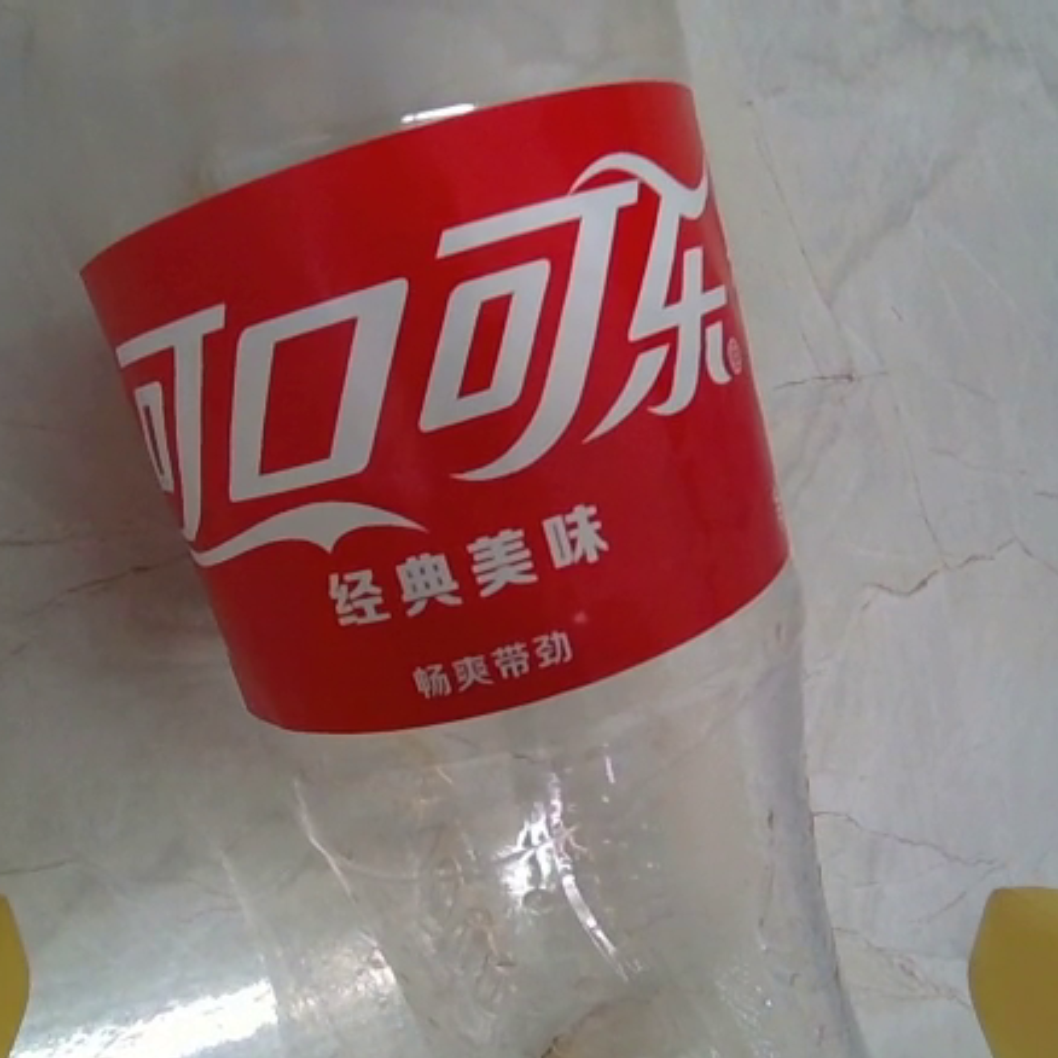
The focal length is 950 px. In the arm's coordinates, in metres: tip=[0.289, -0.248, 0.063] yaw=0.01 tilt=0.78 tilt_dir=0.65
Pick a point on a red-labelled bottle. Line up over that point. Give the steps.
Red-labelled bottle: at (455, 411)
Spot straight below the gripper: (297, 843)
Offset right in the image: about -0.015 m (measured in the arm's xy plane; from this camera angle, the point appears right of the landing spot)
Offset up in the image: about 0.048 m
Image right, in the arm's axes = (cos(yaw), sin(yaw)) = (cos(0.01), sin(0.01)) = (1.000, 0.010)
Image up, in the arm's axes = (-sin(yaw), cos(yaw)) = (-0.010, 1.000)
Move = offset right * image right + offset up * image up = -0.015 * (1.000, 0.010) + 0.048 * (-0.010, 1.000) = (-0.015, 0.048) m
Goal = tip + move = (0.289, -0.248) + (-0.015, 0.048) = (0.274, -0.200) m
Length of the move = sqrt((-0.015)^2 + 0.048^2) = 0.050 m
Lined up to begin with (within 0.02 m)? 0.050 >= 0.02, so no
